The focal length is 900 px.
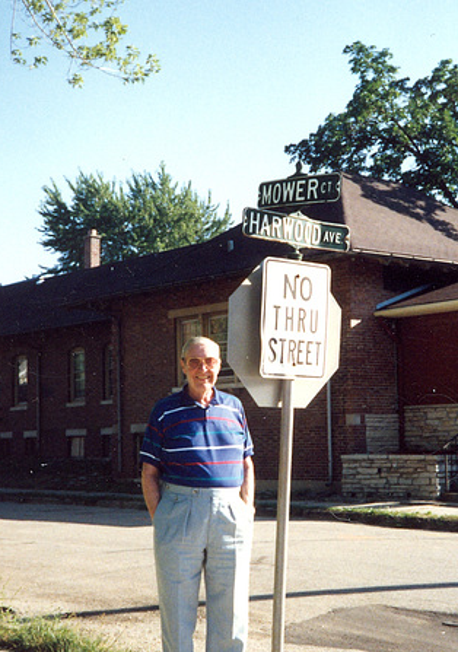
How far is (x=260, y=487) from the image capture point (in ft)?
72.3

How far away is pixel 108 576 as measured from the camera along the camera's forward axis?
10.1 m

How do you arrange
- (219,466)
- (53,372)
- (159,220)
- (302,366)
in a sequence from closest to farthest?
(219,466) < (302,366) < (53,372) < (159,220)

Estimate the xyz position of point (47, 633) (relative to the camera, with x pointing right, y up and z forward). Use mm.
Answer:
(-1299, -2201, 6386)

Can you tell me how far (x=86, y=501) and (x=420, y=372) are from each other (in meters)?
8.87

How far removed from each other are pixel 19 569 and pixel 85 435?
2080 centimetres

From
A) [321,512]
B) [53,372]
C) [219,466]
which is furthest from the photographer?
[53,372]

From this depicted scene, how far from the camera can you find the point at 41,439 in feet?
110

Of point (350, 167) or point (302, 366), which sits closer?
point (302, 366)

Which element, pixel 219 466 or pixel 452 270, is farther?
pixel 452 270

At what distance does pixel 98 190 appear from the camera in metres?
58.7

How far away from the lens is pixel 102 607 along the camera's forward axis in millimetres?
8275

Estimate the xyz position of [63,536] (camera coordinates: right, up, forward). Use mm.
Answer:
(-2727, -3459, 14760)

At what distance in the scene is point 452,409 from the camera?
2055 cm

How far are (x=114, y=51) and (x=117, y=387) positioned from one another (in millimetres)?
14861

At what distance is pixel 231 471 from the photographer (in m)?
4.56

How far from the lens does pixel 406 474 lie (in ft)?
60.4

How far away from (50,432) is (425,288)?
1658 centimetres

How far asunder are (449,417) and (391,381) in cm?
165

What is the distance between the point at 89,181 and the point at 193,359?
183ft

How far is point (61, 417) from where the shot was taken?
1291 inches

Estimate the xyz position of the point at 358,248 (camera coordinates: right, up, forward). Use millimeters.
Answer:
(2881, 1723, 20102)

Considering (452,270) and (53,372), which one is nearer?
(452,270)
